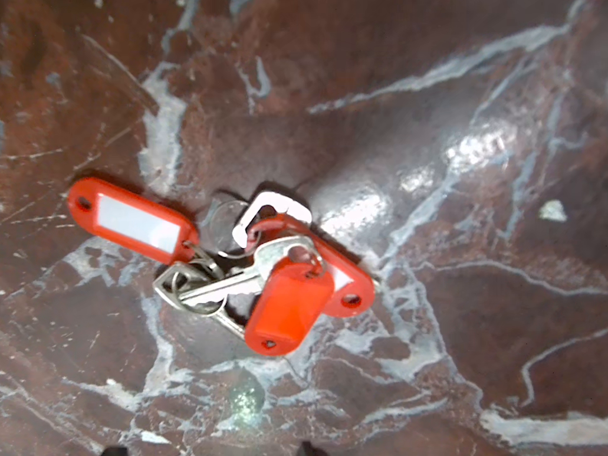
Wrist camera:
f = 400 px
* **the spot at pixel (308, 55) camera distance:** 11cm
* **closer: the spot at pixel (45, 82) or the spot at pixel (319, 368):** the spot at pixel (45, 82)
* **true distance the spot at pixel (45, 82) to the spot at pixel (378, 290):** 13cm
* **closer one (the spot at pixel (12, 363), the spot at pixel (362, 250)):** the spot at pixel (362, 250)
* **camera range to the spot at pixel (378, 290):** 15cm
